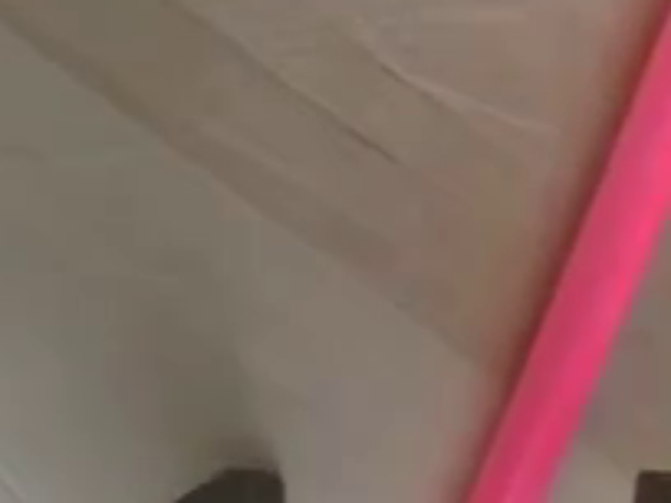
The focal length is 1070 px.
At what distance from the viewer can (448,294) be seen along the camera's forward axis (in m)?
0.095

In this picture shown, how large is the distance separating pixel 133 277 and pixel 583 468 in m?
0.048

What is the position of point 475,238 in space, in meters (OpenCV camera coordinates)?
(0.012, -0.001, 0.094)

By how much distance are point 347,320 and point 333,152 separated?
0.049ft

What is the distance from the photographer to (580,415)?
0.101 m

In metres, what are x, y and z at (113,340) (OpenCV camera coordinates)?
(-0.018, 0.007, 0.089)

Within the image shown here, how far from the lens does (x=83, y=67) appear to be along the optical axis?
0.266ft

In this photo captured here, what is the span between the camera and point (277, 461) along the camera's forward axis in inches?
3.84

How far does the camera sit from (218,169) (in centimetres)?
8.6

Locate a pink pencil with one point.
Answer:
(580, 323)

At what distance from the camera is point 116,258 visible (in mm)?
87

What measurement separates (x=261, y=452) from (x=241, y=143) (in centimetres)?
2.9

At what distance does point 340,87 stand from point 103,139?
0.019 meters

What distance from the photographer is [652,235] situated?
0.095 metres

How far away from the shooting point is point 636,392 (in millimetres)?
101
